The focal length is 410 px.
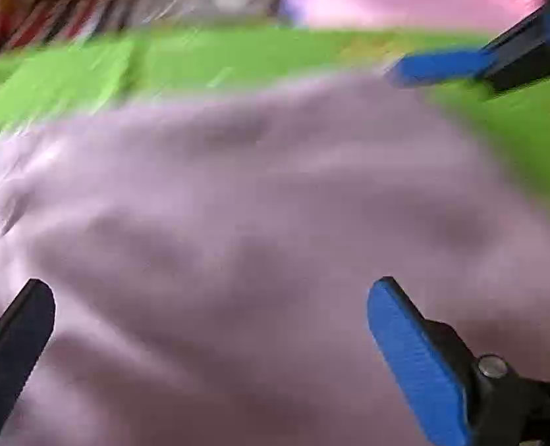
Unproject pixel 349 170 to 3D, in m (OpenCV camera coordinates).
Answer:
(0.034, -0.023, 0.182)

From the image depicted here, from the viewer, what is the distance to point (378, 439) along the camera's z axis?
109 mm

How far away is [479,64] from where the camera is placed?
19.9 centimetres

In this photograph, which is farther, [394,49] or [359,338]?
[394,49]

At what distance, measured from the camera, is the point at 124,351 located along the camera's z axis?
0.123 m

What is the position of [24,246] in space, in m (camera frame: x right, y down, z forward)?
(-0.094, 0.011, 0.134)

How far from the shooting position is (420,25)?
862mm

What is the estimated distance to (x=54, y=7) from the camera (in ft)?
3.698

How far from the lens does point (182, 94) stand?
0.350 meters

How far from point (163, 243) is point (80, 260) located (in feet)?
0.105

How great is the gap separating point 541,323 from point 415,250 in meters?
0.066

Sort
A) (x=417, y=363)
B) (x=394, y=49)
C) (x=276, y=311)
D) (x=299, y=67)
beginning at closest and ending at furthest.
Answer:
(x=417, y=363)
(x=276, y=311)
(x=299, y=67)
(x=394, y=49)

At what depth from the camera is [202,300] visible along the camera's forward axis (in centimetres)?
14.2

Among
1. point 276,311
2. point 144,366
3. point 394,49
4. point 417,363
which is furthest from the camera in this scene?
point 394,49

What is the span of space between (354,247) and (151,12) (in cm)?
129.2

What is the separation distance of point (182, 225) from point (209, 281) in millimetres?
24

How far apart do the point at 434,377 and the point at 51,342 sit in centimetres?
11.3

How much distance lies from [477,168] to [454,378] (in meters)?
0.168

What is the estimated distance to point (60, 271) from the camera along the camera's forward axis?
13.2cm

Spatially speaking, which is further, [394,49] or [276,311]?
[394,49]

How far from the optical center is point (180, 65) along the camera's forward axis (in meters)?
0.396

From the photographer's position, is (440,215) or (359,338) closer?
(359,338)

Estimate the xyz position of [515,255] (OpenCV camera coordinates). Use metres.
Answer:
(0.115, 0.018, 0.169)
